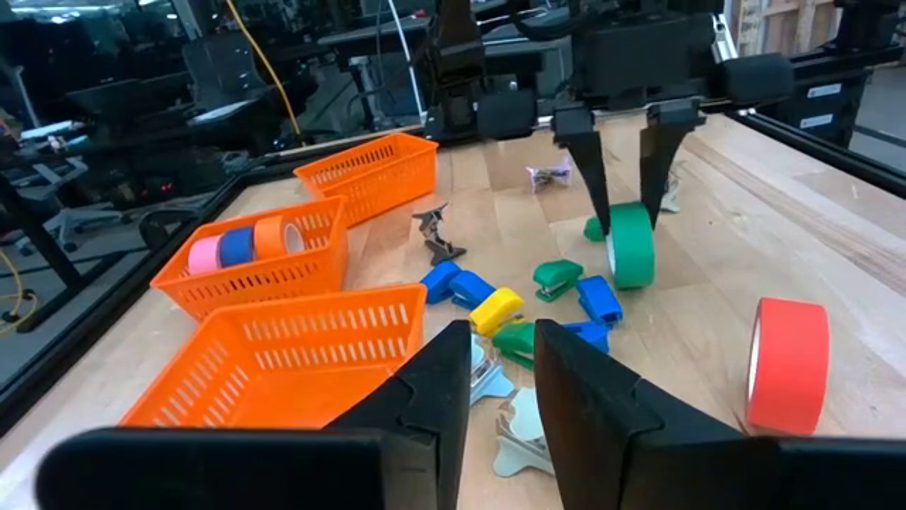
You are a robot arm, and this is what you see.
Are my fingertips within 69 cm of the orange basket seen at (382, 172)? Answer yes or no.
yes
